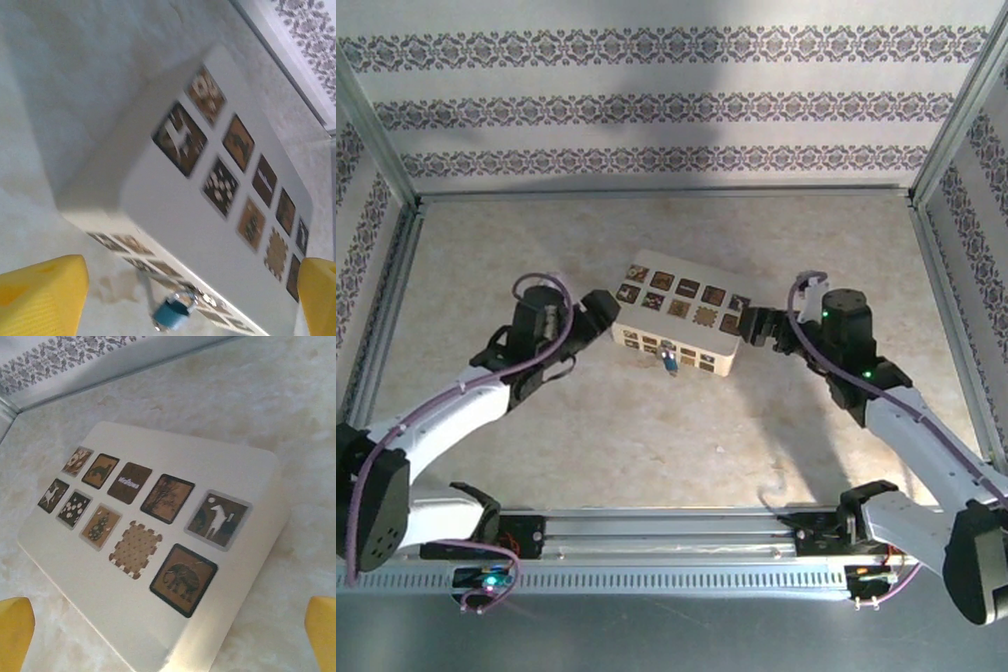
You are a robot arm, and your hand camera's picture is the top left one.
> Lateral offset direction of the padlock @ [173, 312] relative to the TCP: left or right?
left
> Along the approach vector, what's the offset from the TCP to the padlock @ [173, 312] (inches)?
3.3
